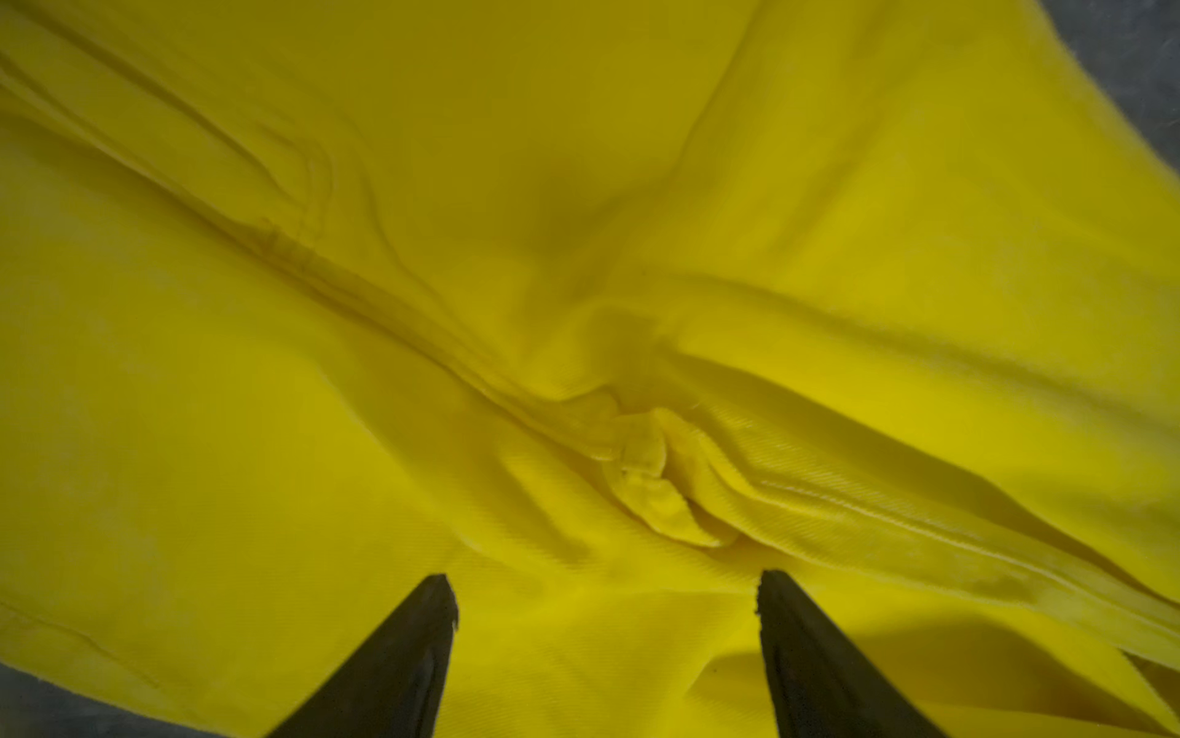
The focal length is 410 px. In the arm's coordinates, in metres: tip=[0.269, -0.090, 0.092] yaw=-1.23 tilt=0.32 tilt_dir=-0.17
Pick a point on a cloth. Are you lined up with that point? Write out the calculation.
Cloth: pixel (604, 305)
Going straight down, the gripper lands at: (573, 502)
Error right in the image ≈ 0.015 m
Error up in the image ≈ 0.058 m
Image right, in the arm's axes = (cos(yaw), sin(yaw)) = (cos(-1.23), sin(-1.23)) = (0.334, -0.942)
Image up, in the arm's axes = (-sin(yaw), cos(yaw)) = (0.942, 0.334)
Move = error right × image right + error up × image up = 0.015 × (0.334, -0.942) + 0.058 × (0.942, 0.334) = (0.060, 0.005) m
New position = tip + move = (0.269, -0.090) + (0.060, 0.005) = (0.329, -0.085) m
Length of the move = √(0.060² + 0.005²) = 0.060 m
Lined up (within 0.02 m)? 0.060 ≥ 0.02, so no
